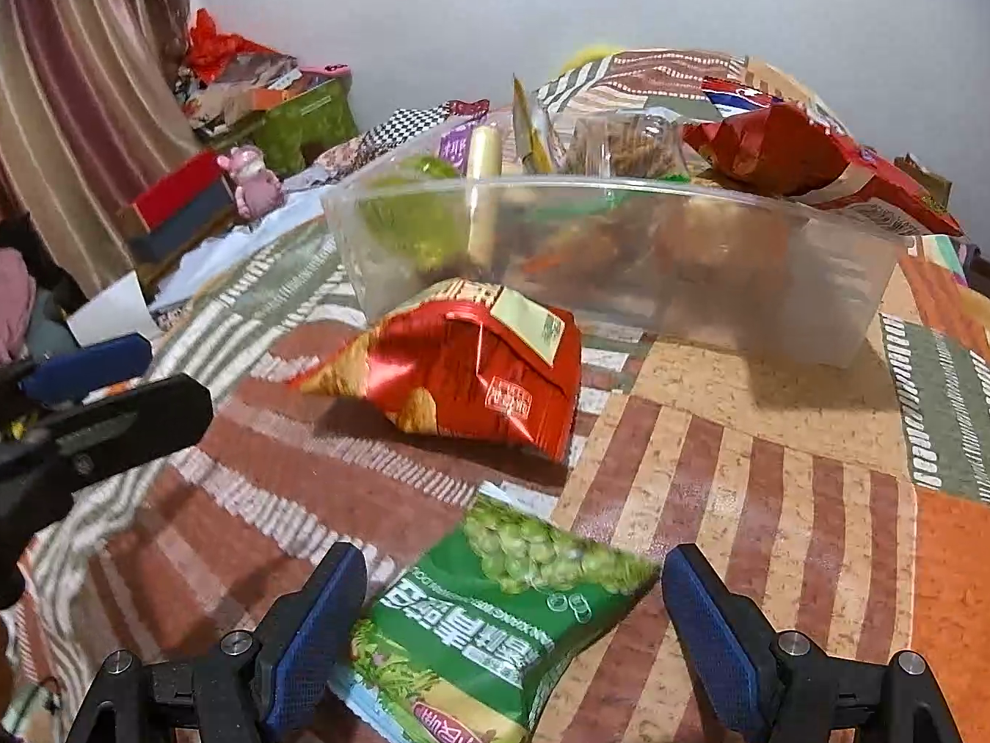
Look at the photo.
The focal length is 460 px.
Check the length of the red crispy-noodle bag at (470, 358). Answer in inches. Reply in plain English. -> At full length, the red crispy-noodle bag at (470, 358) measures close to 3.3 in.
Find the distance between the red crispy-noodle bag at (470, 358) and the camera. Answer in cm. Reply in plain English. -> The estimated depth of the red crispy-noodle bag at (470, 358) from the camera is 14.2 cm.
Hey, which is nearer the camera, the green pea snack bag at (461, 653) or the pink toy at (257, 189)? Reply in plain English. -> Comparing how far the green pea snack bag at (461, 653) and the pink toy at (257, 189) are from the camera, the nearer is the green pea snack bag.
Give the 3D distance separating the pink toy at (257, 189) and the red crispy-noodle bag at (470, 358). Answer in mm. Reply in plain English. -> Measured point to point, the pink toy at (257, 189) and the red crispy-noodle bag at (470, 358) are 1068 mm apart.
